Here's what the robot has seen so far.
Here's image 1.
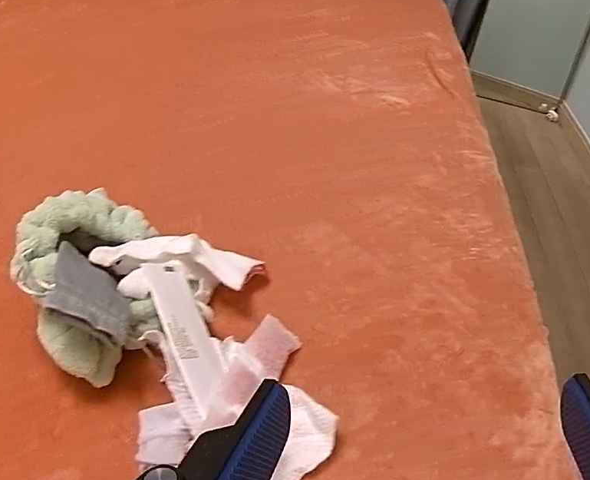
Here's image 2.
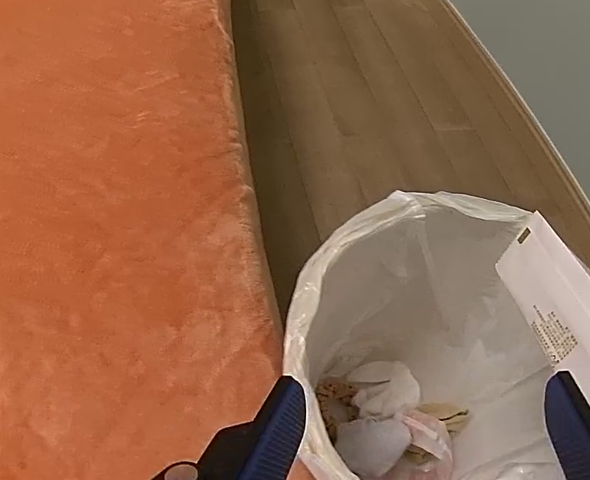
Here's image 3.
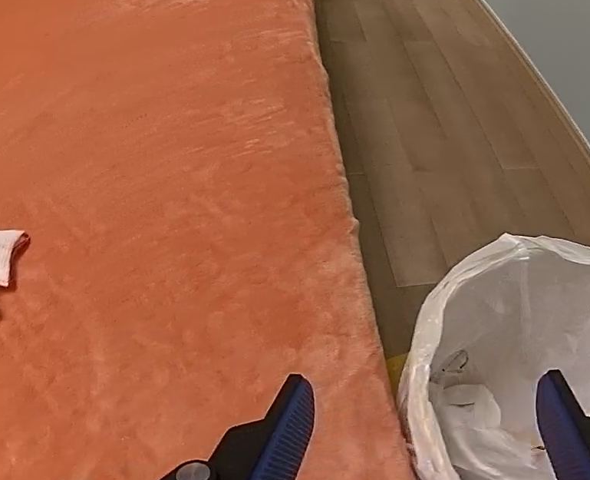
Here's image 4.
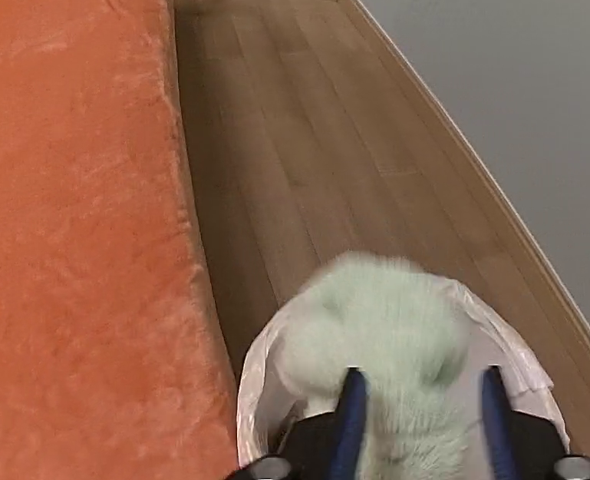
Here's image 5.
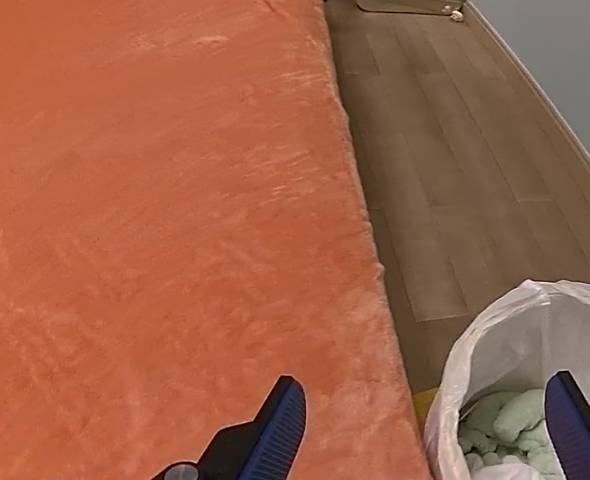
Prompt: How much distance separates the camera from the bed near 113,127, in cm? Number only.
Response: 52.7

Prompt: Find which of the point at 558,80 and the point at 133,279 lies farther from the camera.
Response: point at 558,80

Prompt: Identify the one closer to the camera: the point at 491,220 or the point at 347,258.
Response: point at 347,258

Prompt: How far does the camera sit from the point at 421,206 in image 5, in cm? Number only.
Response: 110.4

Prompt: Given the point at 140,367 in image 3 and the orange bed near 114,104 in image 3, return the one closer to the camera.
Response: point at 140,367 in image 3

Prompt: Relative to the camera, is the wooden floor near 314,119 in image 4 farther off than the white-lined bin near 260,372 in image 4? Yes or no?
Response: Yes

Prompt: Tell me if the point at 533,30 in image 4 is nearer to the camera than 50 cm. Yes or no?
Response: No

